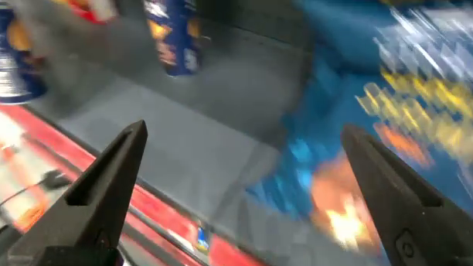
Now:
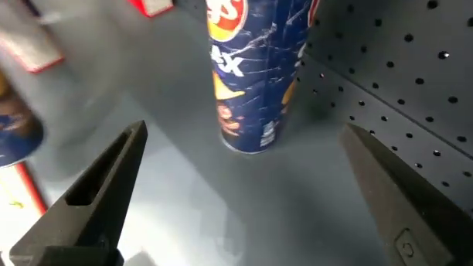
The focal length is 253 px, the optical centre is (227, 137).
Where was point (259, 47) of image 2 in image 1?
out of view
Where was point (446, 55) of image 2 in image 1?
out of view
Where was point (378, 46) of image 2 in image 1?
out of view
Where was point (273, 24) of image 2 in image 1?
out of view
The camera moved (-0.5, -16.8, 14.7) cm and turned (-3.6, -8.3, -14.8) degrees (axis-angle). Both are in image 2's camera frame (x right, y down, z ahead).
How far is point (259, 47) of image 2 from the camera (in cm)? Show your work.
In image 1: out of view, so can't triangulate
Estimated depth ≈ 15.1 cm
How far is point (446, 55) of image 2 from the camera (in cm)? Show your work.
In image 1: out of view, so can't triangulate
Estimated depth ≈ 17.2 cm
